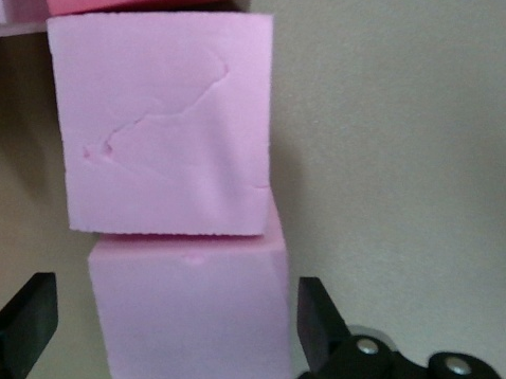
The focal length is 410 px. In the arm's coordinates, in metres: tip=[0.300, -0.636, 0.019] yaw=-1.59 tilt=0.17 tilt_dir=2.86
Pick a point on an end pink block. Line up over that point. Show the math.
End pink block: at (193, 307)
Where the gripper would land: (178, 297)
Gap right in the picture ≈ 0.009 m
Gap up in the picture ≈ 0.021 m (measured parallel to the ground, though from here the point appears below the landing spot)
Picture right, in the arm's axes = (cos(yaw), sin(yaw)) = (cos(-1.59), sin(-1.59)) = (-0.019, -1.000)
Picture up, in the arm's axes = (-sin(yaw), cos(yaw)) = (1.000, -0.019)
Move = gap right · picture right + gap up · picture up = 0.009 · (-0.019, -1.000) + 0.021 · (1.000, -0.019) = (0.021, -0.009) m
New position = tip + move = (0.300, -0.636) + (0.021, -0.009) = (0.321, -0.645) m
Length of the move = √(0.021² + (-0.009)²) = 0.023 m
Lined up already (within 0.02 m)? 0.023 ≥ 0.02, so no
